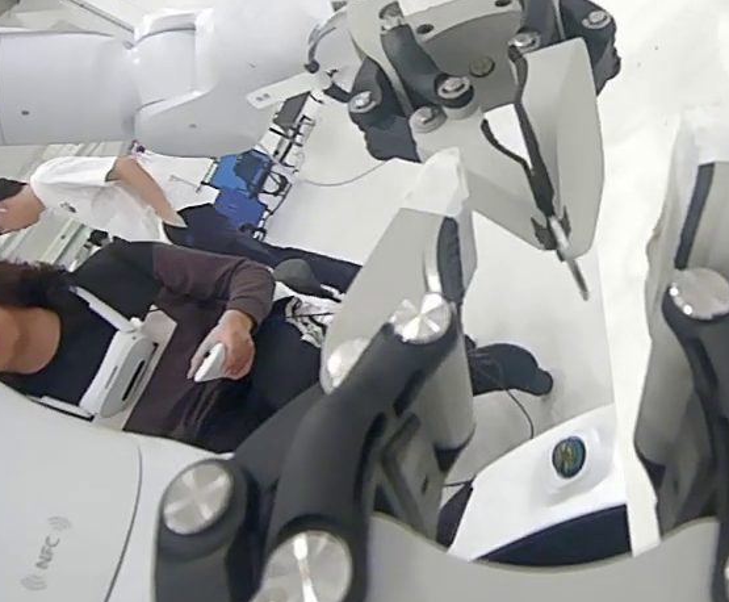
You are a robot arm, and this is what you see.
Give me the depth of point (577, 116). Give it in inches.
6.4 in
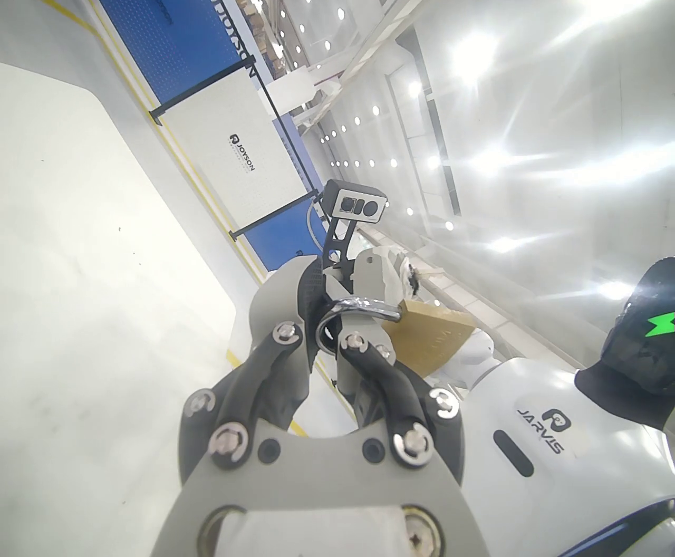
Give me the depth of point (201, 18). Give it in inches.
85.1 in
